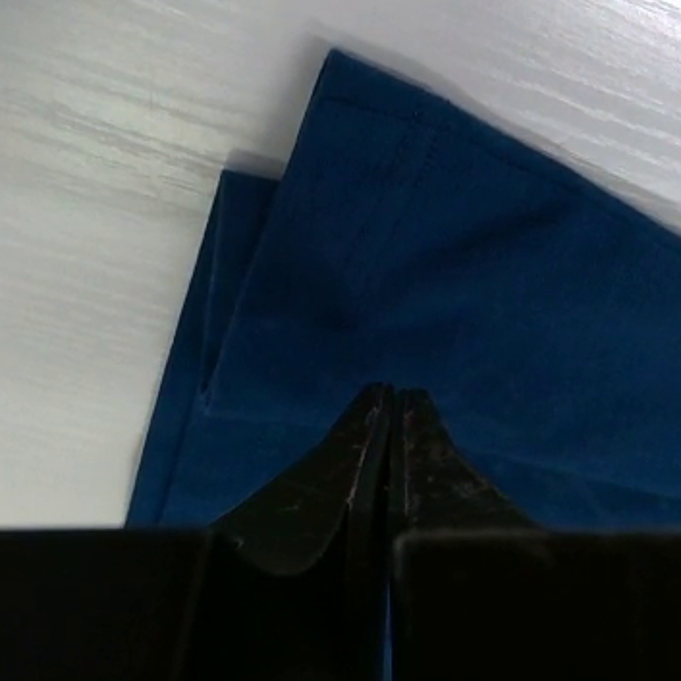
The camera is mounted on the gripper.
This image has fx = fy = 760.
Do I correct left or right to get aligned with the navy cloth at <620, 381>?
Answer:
Right.
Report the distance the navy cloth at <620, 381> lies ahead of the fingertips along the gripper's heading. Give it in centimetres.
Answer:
Approx. 2.8 cm.
